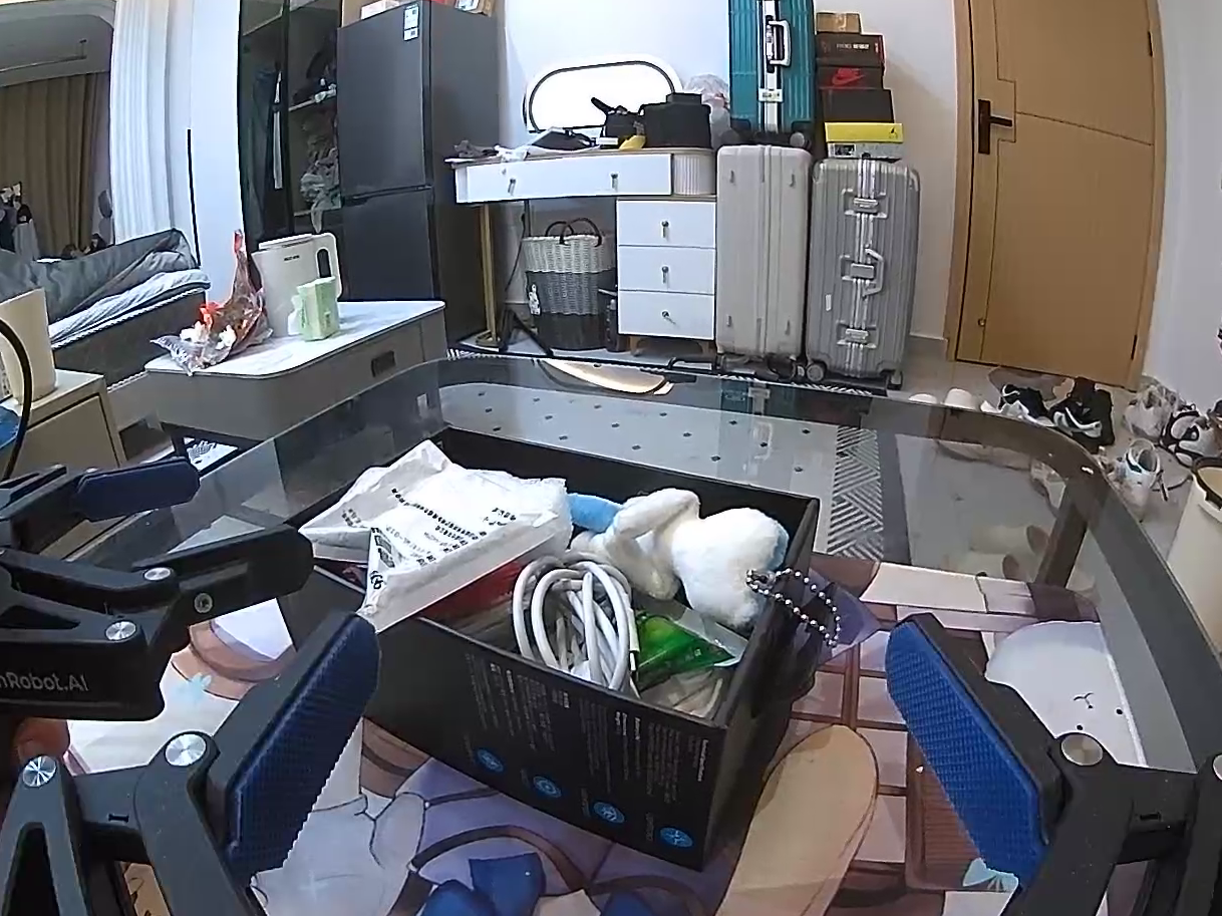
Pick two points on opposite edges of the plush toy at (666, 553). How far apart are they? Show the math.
True span ~ 3.9 cm
Edge pixels: (650, 596), (691, 493)
Span in pixels = sqrt((691 - 650)**2 + (596 - 493)**2) = 111 px
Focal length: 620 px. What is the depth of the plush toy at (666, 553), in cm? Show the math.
Depth = focal length * true span / span in pixels = 620 * 3.9 / 111 = 21.8 cm
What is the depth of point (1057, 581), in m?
0.284
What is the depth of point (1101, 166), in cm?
168.1
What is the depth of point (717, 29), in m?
1.951
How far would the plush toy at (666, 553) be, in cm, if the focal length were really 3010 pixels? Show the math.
Depth = focal length * true span / span in pixels = 3010 * 3.9 / 111 = 105.8 cm
